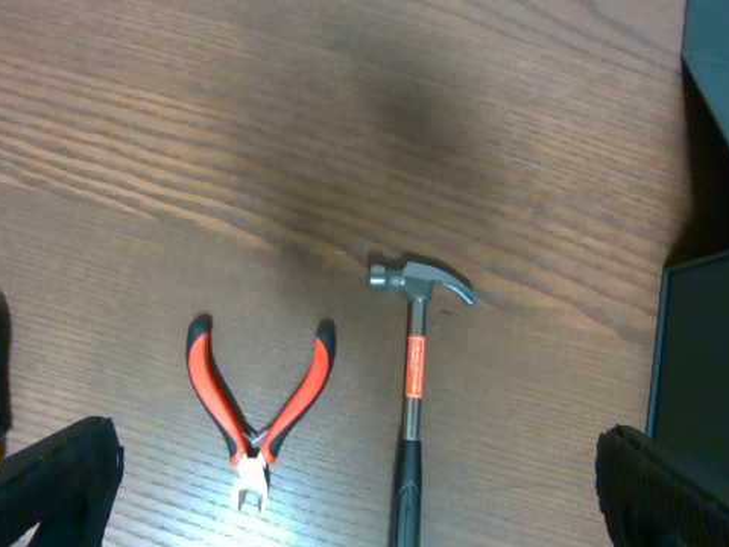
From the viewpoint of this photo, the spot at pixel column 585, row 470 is 296 mm away.
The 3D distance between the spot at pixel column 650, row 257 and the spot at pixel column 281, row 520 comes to 284 mm.
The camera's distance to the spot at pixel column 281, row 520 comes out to 275 mm.
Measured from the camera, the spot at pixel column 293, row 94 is 322 mm away.
